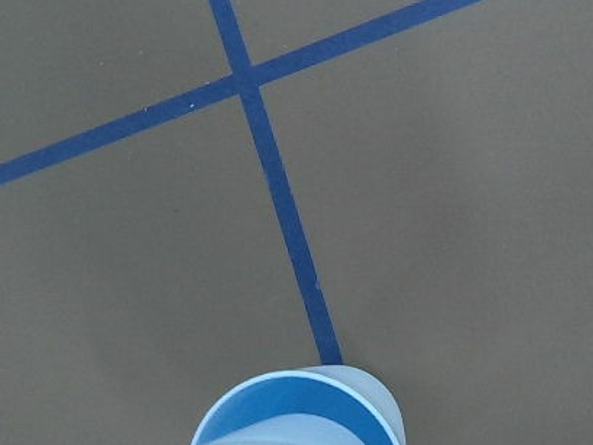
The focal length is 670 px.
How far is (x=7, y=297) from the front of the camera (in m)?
0.35

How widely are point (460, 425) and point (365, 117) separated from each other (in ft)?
0.47

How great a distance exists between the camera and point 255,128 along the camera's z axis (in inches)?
12.55

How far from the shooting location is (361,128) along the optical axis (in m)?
0.31

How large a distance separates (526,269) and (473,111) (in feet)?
0.24

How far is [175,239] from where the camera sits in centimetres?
32.6

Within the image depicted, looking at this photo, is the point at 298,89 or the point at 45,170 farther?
the point at 45,170

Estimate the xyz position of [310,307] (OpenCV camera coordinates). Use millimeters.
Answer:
(6, 39, 308)

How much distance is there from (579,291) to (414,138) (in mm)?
98

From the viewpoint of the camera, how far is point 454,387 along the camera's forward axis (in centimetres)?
29.0

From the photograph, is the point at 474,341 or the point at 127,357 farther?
the point at 127,357

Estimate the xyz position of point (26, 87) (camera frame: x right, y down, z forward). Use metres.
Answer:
(-0.135, -0.067, 0.349)

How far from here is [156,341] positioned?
0.33 metres

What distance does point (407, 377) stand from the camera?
296 mm

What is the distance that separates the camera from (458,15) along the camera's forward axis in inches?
11.75

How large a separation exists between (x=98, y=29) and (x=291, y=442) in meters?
0.23

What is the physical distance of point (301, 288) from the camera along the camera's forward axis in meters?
0.31

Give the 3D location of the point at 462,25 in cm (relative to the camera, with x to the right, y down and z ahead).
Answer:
(7.4, -8.8, 29.8)

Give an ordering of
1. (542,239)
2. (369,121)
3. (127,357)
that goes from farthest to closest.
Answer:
1. (127,357)
2. (369,121)
3. (542,239)

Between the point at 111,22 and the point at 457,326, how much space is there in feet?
0.73

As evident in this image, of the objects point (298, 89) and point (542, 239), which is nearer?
point (542, 239)

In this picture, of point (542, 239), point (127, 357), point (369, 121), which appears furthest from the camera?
point (127, 357)

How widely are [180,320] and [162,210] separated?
54mm
